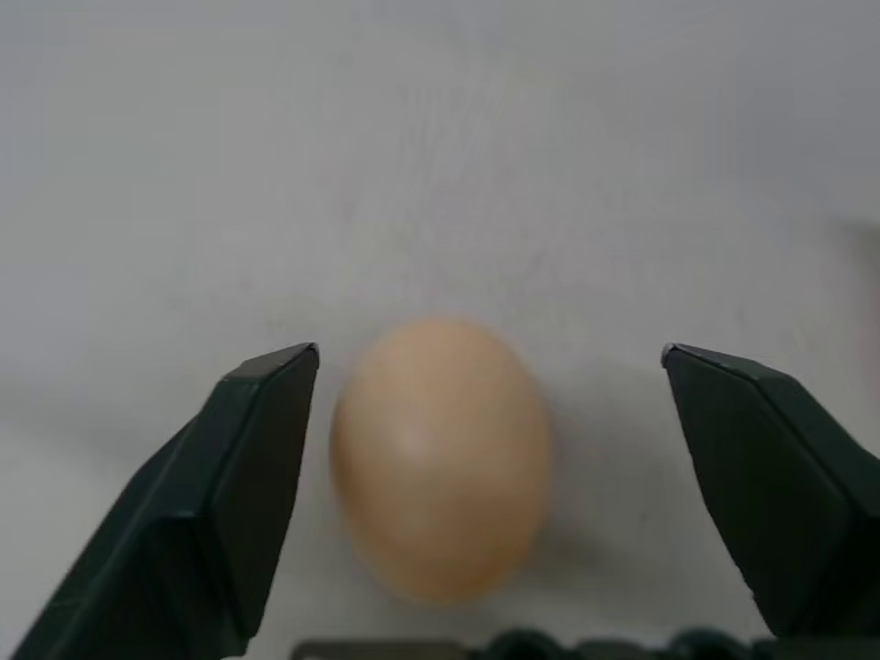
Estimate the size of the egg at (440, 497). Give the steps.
Real size ≈ 4.8 cm
Opposite edges: (440, 318), (440, 602)
Apparent size = 602 − 318 = 284 px
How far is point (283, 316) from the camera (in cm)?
12.9
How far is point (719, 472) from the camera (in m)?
0.083
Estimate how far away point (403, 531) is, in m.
0.082
